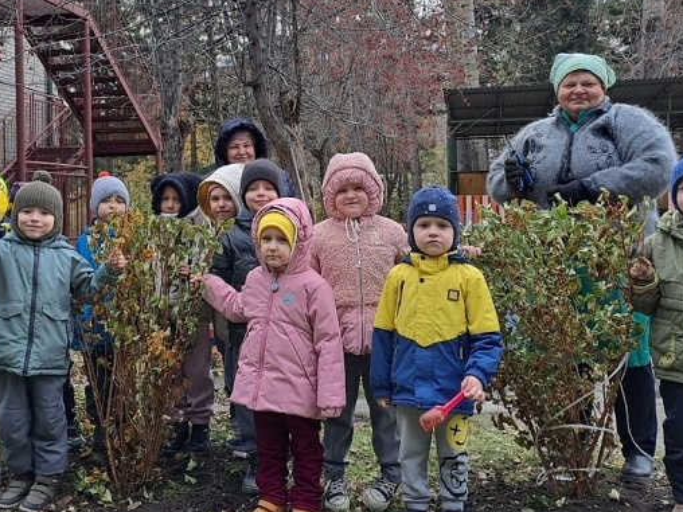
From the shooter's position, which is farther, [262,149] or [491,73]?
[491,73]

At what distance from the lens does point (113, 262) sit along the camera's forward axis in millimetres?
3424

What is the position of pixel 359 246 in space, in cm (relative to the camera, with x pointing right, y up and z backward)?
(8, 5, -359)

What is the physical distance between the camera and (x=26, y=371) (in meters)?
3.42

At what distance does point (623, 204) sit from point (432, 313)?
0.98 meters

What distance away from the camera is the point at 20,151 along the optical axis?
11775 mm

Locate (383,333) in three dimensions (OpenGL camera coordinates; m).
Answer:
(0.17, -0.32, -3.27)

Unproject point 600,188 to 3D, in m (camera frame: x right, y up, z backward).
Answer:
(1.19, 0.31, -3.67)

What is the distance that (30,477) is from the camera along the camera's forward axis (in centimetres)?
373

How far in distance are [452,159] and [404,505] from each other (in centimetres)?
1338

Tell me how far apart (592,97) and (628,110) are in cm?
18

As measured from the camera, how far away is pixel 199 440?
169 inches

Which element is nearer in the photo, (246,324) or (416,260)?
(416,260)

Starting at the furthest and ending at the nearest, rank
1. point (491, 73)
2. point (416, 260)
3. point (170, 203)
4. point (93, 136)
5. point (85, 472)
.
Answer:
point (491, 73)
point (93, 136)
point (170, 203)
point (85, 472)
point (416, 260)

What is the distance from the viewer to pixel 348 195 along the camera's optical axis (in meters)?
3.60

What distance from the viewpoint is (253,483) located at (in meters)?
3.76

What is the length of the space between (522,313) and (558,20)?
82.7ft

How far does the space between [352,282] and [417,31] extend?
217 inches

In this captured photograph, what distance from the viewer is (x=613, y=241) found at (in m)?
3.38

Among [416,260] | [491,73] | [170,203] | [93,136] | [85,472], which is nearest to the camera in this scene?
[416,260]

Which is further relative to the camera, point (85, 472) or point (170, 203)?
point (170, 203)

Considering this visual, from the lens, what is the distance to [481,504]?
12.3 ft

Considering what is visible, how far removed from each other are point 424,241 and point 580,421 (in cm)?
115
